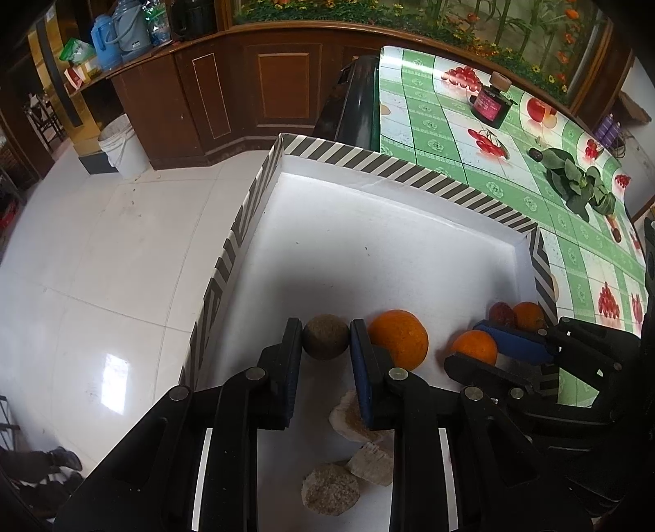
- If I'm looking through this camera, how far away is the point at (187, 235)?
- 41.1in.
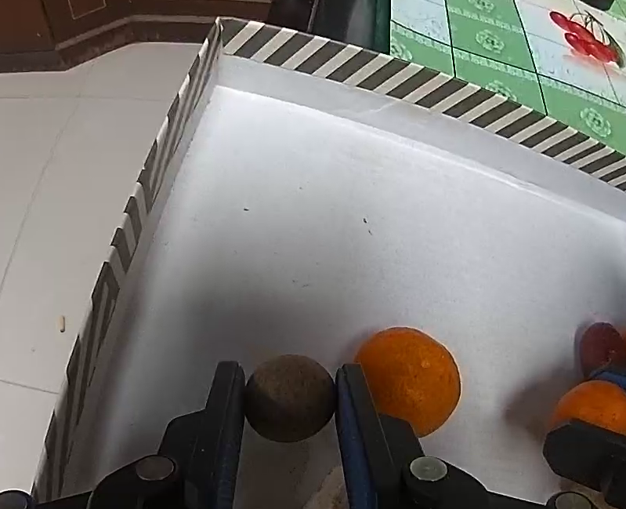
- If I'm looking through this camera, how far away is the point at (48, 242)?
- 38.5in.
